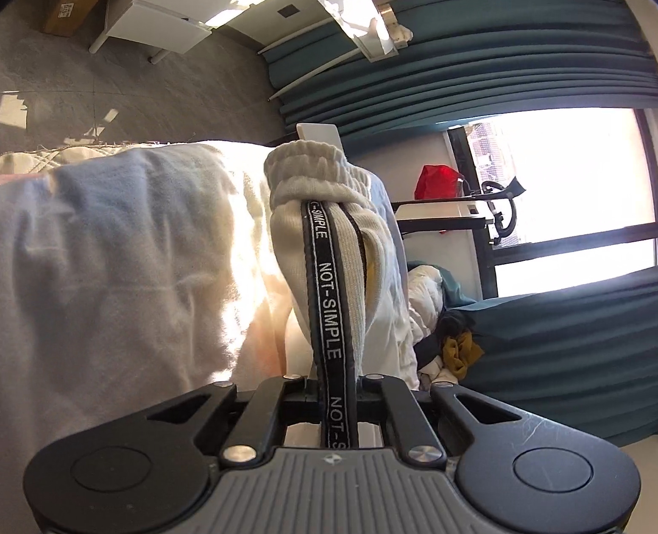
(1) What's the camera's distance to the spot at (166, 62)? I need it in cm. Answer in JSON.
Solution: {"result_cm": 96.7}
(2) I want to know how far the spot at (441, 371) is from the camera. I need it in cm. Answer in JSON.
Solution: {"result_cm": 135.7}
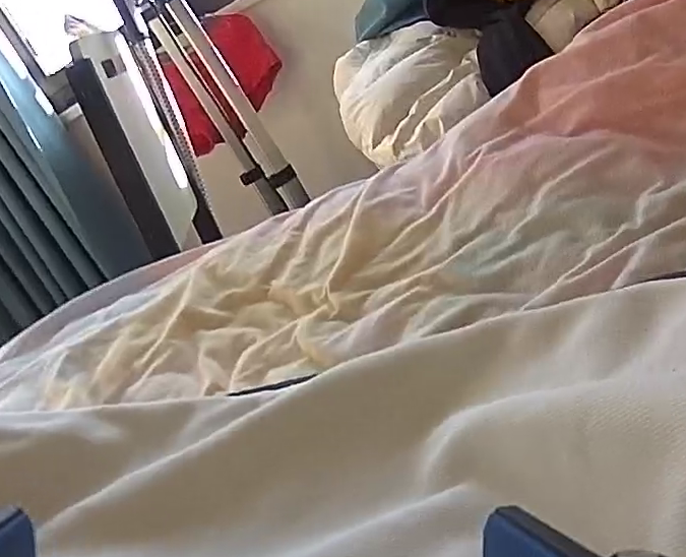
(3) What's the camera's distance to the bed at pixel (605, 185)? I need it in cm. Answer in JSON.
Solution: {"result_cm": 47.1}
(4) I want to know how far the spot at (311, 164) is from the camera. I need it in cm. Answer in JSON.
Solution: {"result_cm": 172.6}
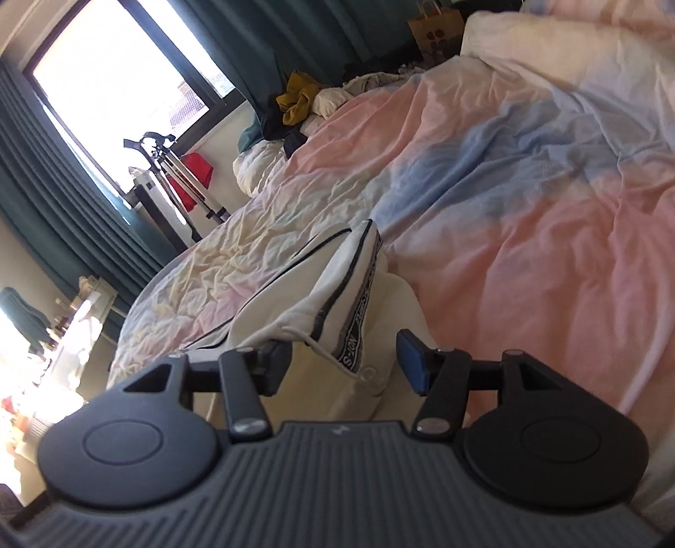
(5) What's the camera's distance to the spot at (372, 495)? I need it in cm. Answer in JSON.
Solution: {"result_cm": 4.1}
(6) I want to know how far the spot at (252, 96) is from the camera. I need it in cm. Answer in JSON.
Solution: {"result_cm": 138.5}
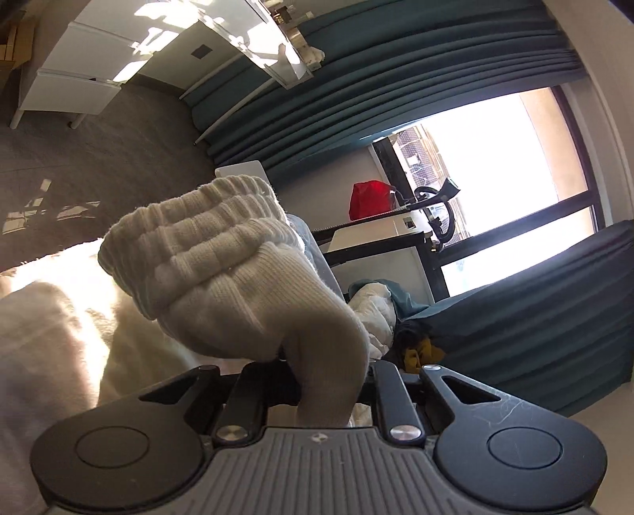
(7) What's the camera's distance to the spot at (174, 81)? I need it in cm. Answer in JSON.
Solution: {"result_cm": 128.8}
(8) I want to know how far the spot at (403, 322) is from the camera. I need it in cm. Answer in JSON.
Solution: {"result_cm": 143.3}
